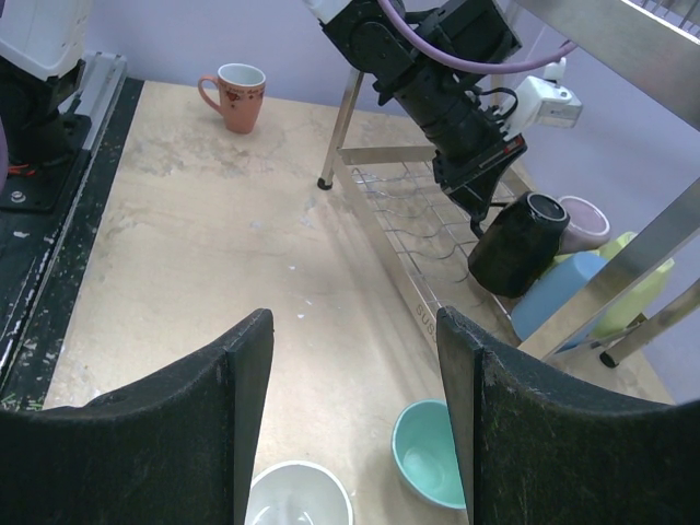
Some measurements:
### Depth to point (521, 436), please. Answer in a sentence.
From where the picture was taken, point (521, 436) is about 0.072 m away.

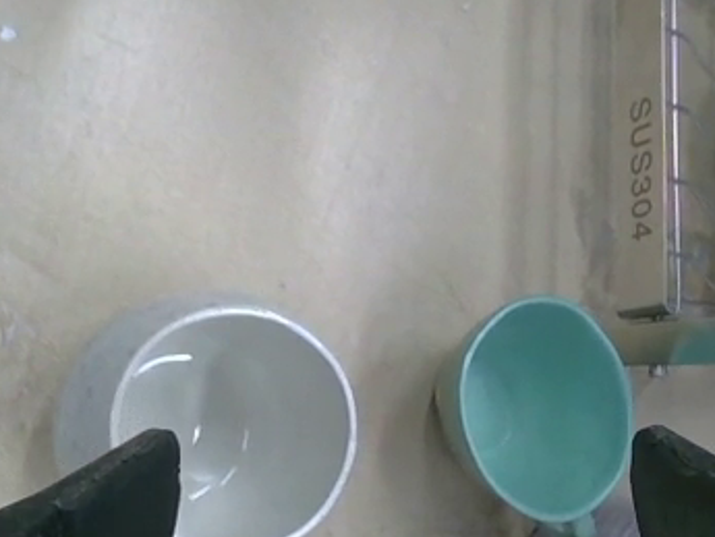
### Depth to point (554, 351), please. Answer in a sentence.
From where the picture was taken, point (554, 351) is about 0.358 m away.

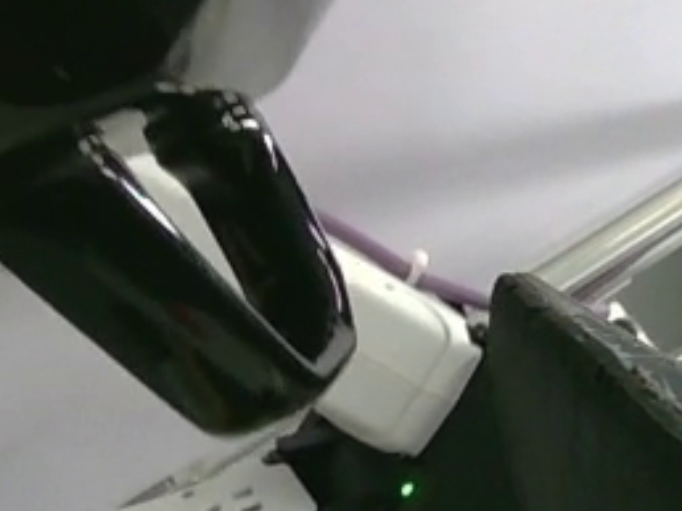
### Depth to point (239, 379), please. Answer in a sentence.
From where the picture was taken, point (239, 379) is about 0.111 m away.

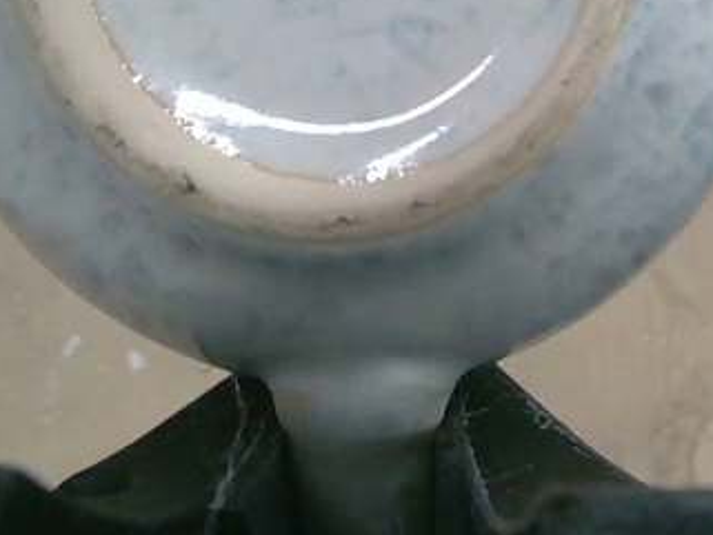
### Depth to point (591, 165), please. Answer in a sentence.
From where the picture was taken, point (591, 165) is about 0.075 m away.

